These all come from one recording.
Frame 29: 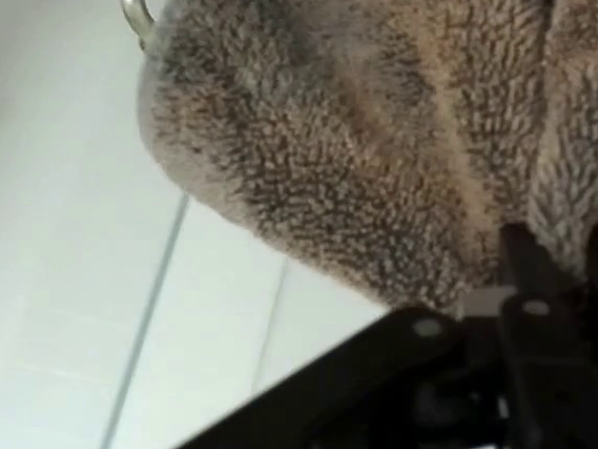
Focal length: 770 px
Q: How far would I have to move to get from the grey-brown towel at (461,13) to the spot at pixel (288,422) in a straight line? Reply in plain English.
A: A straight line from the grey-brown towel at (461,13) to the spot at pixel (288,422) would be 0.096m long.
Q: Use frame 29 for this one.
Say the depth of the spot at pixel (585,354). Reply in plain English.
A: The depth of the spot at pixel (585,354) is 0.106m.
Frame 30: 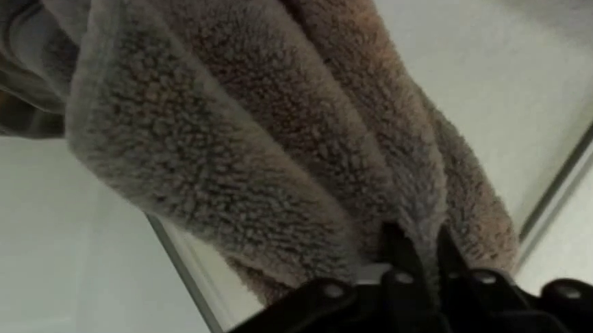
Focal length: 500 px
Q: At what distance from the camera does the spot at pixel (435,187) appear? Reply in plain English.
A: The spot at pixel (435,187) has a depth from the camera of 0.155m.
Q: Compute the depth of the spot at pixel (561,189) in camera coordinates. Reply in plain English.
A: The spot at pixel (561,189) has a depth from the camera of 0.496m.
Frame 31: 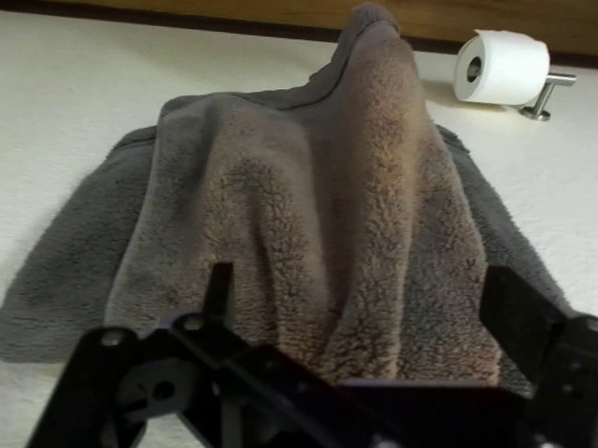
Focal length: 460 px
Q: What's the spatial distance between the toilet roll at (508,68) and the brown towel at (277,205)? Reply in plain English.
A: The distance from the toilet roll at (508,68) to the brown towel at (277,205) is 0.731m.
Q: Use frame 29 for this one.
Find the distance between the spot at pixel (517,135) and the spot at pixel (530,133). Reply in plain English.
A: The straight-line distance between the spot at pixel (517,135) and the spot at pixel (530,133) is 0.003m.
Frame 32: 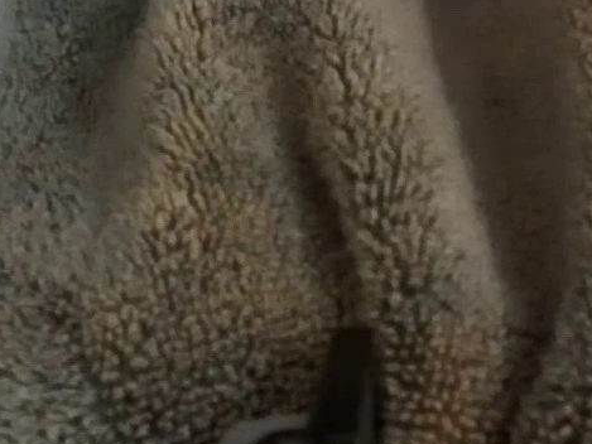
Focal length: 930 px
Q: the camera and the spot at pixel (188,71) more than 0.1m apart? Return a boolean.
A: true
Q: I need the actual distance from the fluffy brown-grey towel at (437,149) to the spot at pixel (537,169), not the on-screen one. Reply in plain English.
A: The estimated distance from the spot at pixel (537,169) to the fluffy brown-grey towel at (437,149) is 0.020m.
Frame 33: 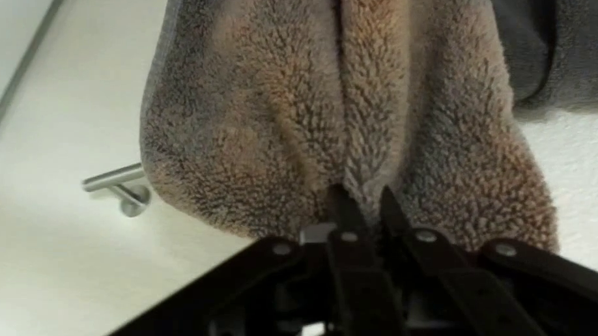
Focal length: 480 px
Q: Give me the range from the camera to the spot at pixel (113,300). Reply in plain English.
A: Measured from the camera, the spot at pixel (113,300) is 0.634m away.
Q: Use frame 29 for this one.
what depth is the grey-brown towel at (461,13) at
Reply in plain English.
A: Seen from the camera, the grey-brown towel at (461,13) lies at a depth of 0.156m.
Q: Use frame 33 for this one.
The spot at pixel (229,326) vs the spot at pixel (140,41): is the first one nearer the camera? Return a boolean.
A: true
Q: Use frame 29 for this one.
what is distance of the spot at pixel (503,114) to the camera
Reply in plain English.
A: Measured from the camera, the spot at pixel (503,114) is 0.150m away.
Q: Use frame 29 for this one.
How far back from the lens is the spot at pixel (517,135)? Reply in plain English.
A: The estimated depth of the spot at pixel (517,135) from the camera is 0.148m.
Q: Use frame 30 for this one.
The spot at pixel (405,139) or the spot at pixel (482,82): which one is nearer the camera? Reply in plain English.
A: Of the spot at pixel (405,139) and the spot at pixel (482,82), nearest the camera position is the spot at pixel (405,139).
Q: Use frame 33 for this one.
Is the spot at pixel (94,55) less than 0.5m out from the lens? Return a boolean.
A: false
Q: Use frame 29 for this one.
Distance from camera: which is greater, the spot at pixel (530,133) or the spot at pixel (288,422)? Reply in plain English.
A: Between the spot at pixel (530,133) and the spot at pixel (288,422), the greater distance from the camera belongs to the spot at pixel (530,133).
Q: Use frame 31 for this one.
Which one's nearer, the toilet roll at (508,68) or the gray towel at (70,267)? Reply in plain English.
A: From the camera's viewpoint, the closer of the toilet roll at (508,68) and the gray towel at (70,267) is the gray towel.
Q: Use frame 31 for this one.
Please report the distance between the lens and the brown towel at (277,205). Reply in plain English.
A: The depth of the brown towel at (277,205) is 0.249m.
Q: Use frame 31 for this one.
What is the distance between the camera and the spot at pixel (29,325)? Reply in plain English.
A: The estimated depth of the spot at pixel (29,325) from the camera is 0.222m.
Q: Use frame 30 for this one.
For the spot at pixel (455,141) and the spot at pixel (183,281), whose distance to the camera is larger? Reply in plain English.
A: Of the spot at pixel (455,141) and the spot at pixel (183,281), the one sitting further away is the spot at pixel (183,281).
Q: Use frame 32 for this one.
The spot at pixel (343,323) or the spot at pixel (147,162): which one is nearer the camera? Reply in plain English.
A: Of the spot at pixel (343,323) and the spot at pixel (147,162), the one in front from the camera's view is the spot at pixel (343,323).
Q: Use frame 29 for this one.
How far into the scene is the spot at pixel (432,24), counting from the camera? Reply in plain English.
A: The camera is separated from the spot at pixel (432,24) by 0.159m.
